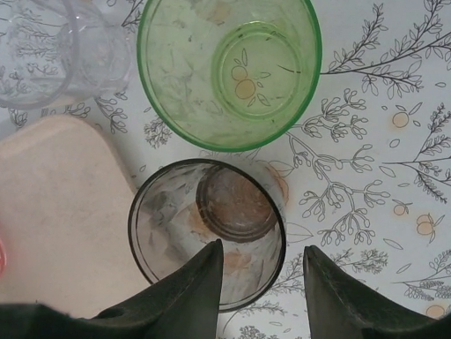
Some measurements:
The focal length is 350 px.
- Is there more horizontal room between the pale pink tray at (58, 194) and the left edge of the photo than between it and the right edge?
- no
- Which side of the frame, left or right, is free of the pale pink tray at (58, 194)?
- right
